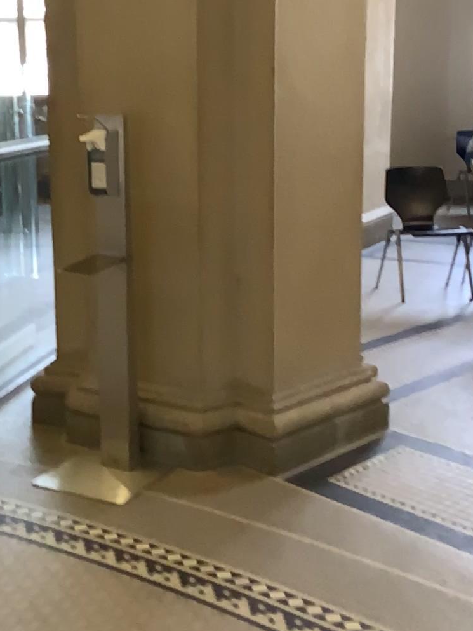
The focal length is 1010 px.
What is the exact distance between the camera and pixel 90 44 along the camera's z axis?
3.78m

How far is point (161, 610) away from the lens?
2898 mm

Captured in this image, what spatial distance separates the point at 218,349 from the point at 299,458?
52 centimetres

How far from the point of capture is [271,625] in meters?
2.84

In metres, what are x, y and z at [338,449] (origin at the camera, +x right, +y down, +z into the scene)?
(0.40, 0.52, 4.06)

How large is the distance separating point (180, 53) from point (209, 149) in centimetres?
36

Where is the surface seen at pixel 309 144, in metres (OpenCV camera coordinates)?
(0.28, -0.65, 3.81)

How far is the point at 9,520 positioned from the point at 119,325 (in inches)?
30.9

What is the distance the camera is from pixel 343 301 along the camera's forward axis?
4.10 meters

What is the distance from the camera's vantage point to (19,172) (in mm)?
4422

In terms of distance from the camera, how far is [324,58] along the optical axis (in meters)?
3.75

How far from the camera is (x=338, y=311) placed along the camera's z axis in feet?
13.4

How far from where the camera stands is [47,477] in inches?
149

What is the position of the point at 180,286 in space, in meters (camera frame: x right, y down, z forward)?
(-0.21, -0.11, 3.83)

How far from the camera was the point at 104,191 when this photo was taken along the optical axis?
3593 mm
